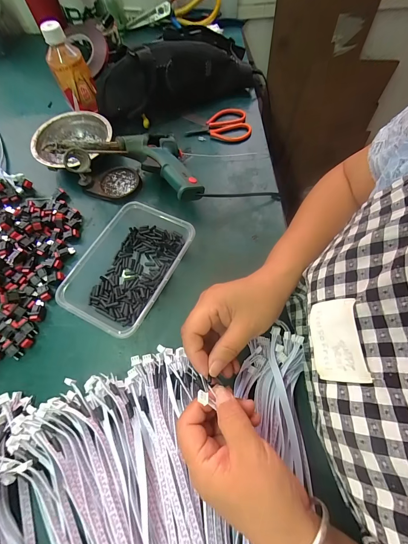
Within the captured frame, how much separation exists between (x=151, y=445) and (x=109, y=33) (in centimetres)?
72.6

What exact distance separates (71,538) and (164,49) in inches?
23.58

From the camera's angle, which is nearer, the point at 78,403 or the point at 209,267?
the point at 78,403

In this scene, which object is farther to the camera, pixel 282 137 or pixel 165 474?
pixel 282 137

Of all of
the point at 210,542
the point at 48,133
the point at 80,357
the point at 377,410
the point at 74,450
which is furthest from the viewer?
the point at 48,133

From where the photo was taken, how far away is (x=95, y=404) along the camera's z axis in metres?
0.29

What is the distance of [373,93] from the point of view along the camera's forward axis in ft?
2.22

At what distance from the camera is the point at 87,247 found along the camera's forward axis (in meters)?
0.40

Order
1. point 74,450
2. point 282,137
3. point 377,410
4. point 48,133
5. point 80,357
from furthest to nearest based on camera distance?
point 282,137
point 48,133
point 80,357
point 74,450
point 377,410

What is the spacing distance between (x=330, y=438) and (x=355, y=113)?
0.85 m

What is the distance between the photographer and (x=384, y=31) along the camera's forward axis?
1.796 ft

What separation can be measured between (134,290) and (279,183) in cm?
75.0

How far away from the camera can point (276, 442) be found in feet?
0.88

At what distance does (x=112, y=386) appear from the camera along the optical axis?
0.945ft

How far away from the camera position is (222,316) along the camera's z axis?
0.24m

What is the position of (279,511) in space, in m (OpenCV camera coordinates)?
(0.050, 0.157, 0.185)

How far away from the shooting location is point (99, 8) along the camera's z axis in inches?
20.69

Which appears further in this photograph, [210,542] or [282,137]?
[282,137]

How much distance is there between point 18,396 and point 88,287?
5.37 inches

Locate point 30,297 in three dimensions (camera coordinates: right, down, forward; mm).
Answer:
(-222, 32, 352)

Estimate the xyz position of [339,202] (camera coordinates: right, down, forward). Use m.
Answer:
(0.160, -0.083, 0.309)

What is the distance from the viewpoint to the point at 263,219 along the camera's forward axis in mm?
388

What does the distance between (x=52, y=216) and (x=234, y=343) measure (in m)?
0.34
